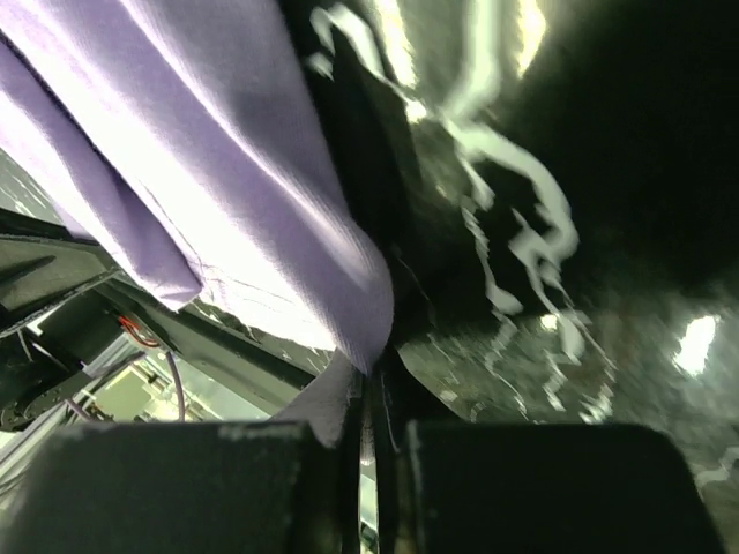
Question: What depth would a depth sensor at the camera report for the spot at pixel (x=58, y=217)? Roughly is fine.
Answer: 332 mm

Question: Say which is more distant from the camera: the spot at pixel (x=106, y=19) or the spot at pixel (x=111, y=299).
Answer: the spot at pixel (x=111, y=299)

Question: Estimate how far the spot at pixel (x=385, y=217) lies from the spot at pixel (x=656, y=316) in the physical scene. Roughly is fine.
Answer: 56 mm

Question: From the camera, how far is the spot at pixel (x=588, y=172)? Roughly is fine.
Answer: 65 mm

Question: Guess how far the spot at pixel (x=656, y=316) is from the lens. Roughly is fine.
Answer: 77 mm

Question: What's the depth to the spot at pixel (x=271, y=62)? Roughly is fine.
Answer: 80 mm

